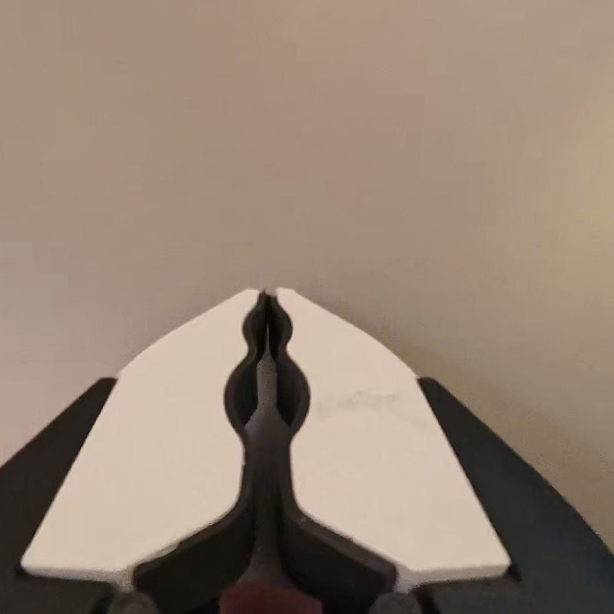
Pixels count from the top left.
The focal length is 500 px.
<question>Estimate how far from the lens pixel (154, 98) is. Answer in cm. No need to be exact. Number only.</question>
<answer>17</answer>
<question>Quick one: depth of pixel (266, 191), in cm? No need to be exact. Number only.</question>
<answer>16</answer>
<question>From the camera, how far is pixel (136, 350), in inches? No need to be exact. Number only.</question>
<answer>6</answer>
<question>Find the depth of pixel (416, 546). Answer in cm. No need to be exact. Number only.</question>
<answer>7</answer>
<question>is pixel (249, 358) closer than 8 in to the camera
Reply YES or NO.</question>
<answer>YES</answer>
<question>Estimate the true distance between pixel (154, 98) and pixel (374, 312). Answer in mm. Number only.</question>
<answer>105</answer>
